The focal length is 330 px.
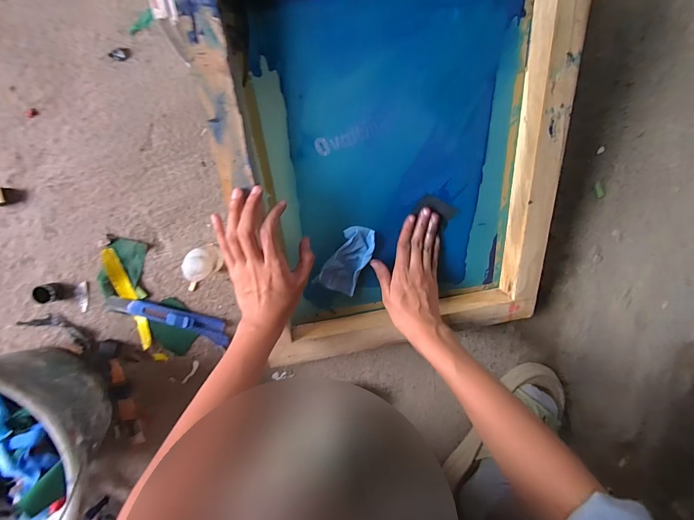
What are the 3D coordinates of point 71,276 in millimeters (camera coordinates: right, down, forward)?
(-359, 22, 435)

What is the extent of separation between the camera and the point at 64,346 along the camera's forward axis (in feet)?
1.423

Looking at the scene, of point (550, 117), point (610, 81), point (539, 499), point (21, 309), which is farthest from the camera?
point (610, 81)

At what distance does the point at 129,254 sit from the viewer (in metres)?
0.433

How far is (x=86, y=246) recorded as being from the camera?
1.419ft

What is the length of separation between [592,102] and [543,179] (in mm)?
248

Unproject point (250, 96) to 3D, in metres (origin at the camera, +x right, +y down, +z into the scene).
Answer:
(-0.097, -0.165, 0.337)

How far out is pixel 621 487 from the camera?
1.870 ft

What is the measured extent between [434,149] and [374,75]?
10.7 centimetres

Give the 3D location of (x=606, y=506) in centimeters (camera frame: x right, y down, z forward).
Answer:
(19.3, 18.3, 24.8)

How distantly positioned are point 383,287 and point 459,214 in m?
0.139

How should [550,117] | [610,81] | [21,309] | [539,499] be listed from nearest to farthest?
[539,499] < [550,117] < [21,309] < [610,81]

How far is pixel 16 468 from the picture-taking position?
1.107ft

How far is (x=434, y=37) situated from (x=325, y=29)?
0.375 feet

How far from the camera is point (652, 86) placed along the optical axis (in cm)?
51.7

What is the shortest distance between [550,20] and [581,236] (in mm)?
320

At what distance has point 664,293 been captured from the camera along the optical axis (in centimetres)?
53.7

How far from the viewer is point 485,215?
438 mm

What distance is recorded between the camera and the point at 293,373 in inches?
18.92

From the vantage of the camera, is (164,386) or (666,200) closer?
(164,386)

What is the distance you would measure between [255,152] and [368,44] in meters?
0.161

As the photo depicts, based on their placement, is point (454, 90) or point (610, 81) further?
point (610, 81)

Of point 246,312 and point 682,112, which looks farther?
point 682,112
